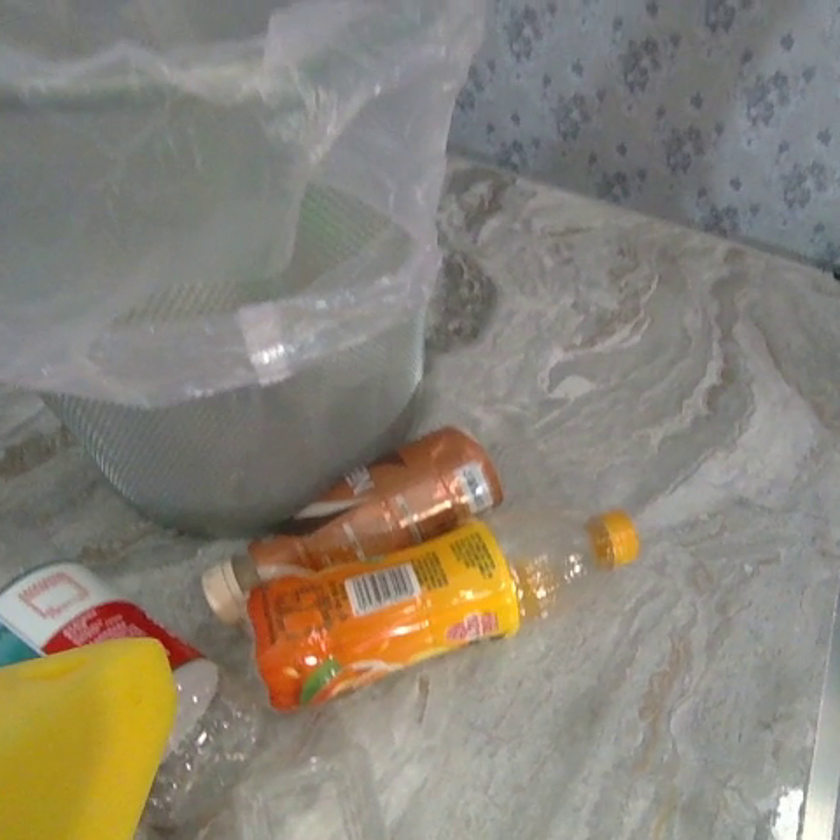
Tell me the name of whichever is closer to the gripper's fingertips, the bag liner near (x=286, y=105) or the brown-label bottle near (x=408, y=499). -> bag liner
Which sideways move, left or right, gets the gripper away from the orange-label bottle near (x=382, y=613)? -> right
With the bag liner near (x=286, y=105) as the fixed target, is the orange-label bottle near (x=382, y=613) moved down or up in the image? -> up
Relative to where the orange-label bottle near (x=382, y=613) is, is the bag liner near (x=286, y=105) farther from the lens or closer to it? -> closer
